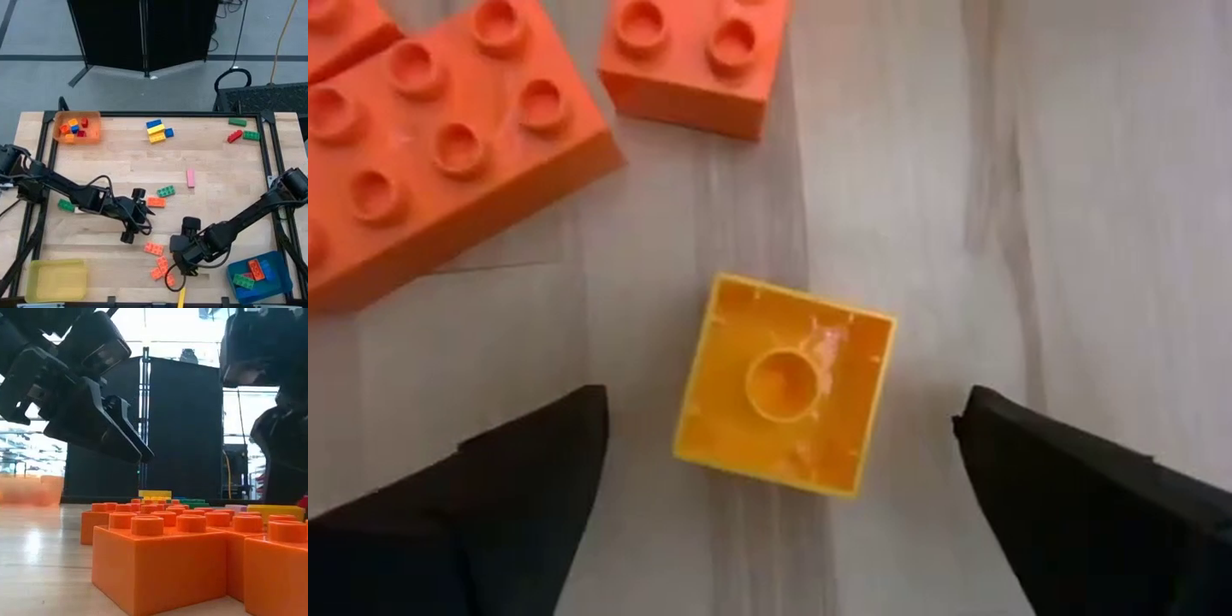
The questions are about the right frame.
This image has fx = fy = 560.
Query: Determine the left-right offset of the small yellow one-stud plastic brick seen at column 784, row 386 from the fingertips.
Result: 2 millimetres to the left
Query: What two moves in the plane normal to the approach direction would put the TCP in line with the orange bricks seen at column 411, row 144?
Result: 66 millimetres to the left, 49 millimetres up
Query: Seen from my wrist camera, is the small yellow one-stud plastic brick seen at column 784, row 386 above or below my line, and how far?
Result: 11 millimetres up
